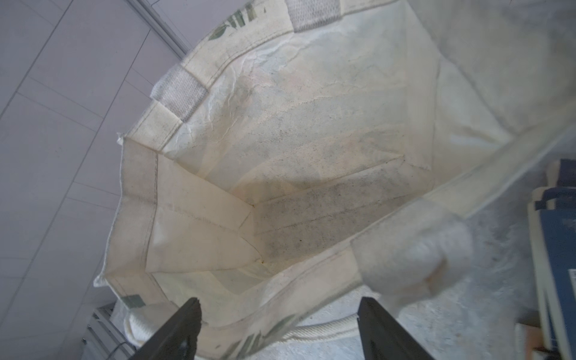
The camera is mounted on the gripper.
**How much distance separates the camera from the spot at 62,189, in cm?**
47.6 cm or so.

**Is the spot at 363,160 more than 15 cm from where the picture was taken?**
Yep.

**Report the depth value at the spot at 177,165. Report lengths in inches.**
About 9.9 in.

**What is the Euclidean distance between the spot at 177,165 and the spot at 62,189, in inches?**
They're about 17.7 in apart.

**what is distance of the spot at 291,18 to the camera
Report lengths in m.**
It's 0.151 m away.

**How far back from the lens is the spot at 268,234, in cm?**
Close to 37.6 cm.

